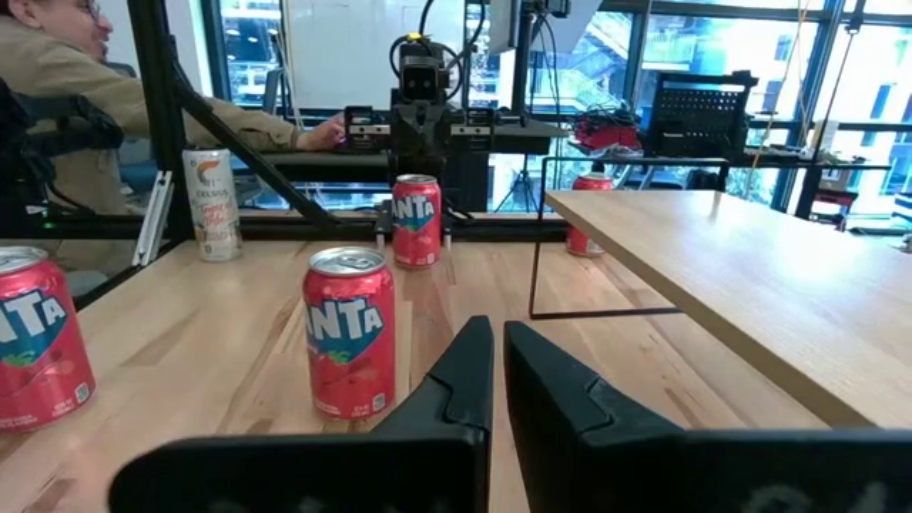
Which way in the image would the canned beverage at 349,292 need to slide to cover the red can at 46,371, left or right?
left
Which direction, right or left as seen in the image, should the canned beverage at 349,292 be nudged to get it closer to the red can at 46,371?
left
